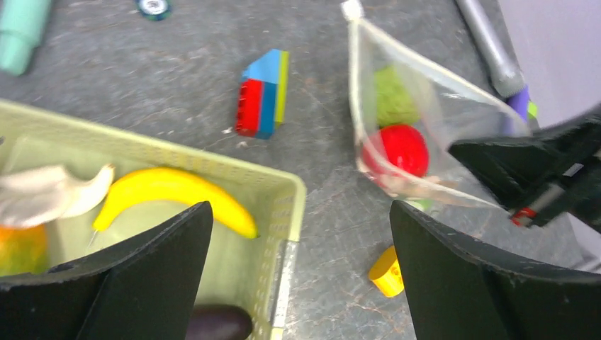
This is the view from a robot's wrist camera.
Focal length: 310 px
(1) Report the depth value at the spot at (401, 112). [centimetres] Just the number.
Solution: 36.3
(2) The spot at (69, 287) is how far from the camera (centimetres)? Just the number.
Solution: 5.8
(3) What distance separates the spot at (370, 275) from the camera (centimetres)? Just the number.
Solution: 40.4
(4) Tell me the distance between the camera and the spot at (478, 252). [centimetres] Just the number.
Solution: 8.5
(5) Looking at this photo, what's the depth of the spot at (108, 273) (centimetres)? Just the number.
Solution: 7.1
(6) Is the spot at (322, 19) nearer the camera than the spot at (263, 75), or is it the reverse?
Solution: spot at (263, 75)
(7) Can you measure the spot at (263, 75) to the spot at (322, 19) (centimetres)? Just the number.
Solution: 16.0
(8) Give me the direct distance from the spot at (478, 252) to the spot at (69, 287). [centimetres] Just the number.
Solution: 9.7
